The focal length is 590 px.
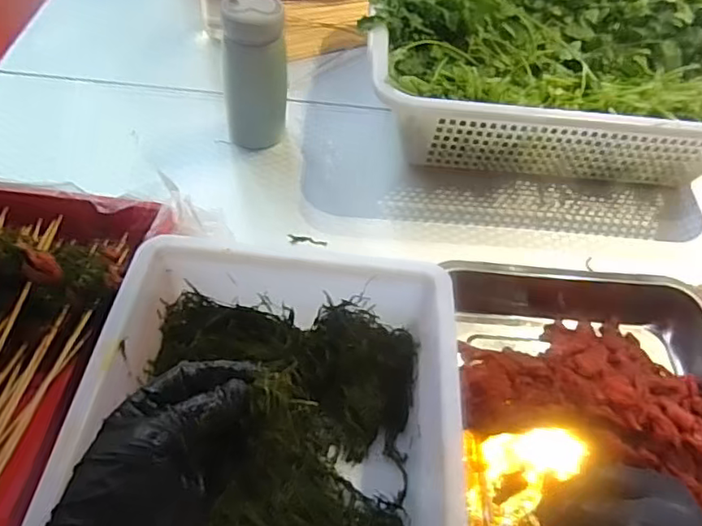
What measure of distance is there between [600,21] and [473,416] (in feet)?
1.675

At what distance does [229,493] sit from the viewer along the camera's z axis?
423 millimetres

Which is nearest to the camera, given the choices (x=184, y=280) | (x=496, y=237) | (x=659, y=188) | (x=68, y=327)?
(x=68, y=327)

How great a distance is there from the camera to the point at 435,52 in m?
0.613

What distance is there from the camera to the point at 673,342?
0.529m

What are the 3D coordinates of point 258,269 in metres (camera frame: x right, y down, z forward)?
(-0.074, 0.003, 0.474)

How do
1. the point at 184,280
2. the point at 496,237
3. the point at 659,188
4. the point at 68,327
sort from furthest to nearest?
the point at 659,188
the point at 496,237
the point at 184,280
the point at 68,327

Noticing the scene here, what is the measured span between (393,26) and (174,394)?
446 mm

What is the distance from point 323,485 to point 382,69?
37.5 centimetres

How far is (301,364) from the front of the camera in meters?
0.470

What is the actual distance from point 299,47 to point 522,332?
0.459m

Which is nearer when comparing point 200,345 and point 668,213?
point 200,345

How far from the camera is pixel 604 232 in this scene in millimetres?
621

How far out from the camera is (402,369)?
0.477 m

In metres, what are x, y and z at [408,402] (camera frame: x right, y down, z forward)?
(0.046, 0.108, 0.473)

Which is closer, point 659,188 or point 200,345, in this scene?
point 200,345

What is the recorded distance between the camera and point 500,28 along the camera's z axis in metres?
0.662

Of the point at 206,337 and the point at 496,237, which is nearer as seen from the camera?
the point at 206,337

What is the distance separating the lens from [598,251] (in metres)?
0.603

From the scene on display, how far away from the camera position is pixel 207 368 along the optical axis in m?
0.328

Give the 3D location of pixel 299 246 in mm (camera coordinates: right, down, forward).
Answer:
(-50, -18, 576)

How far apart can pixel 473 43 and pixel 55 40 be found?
52.0cm

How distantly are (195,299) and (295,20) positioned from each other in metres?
0.468
